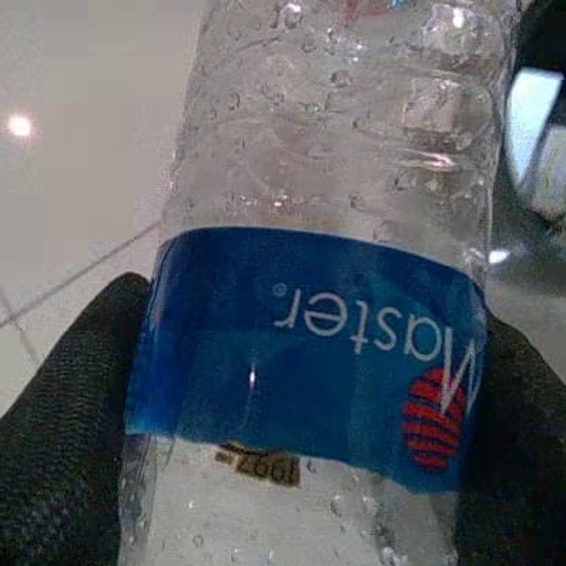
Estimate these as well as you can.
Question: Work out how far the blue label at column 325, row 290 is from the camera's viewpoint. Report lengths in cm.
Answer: It's 6.9 cm away.

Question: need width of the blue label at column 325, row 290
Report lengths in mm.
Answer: The blue label at column 325, row 290: about 26 mm.

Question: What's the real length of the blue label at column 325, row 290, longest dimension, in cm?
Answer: 4.3 cm end to end.

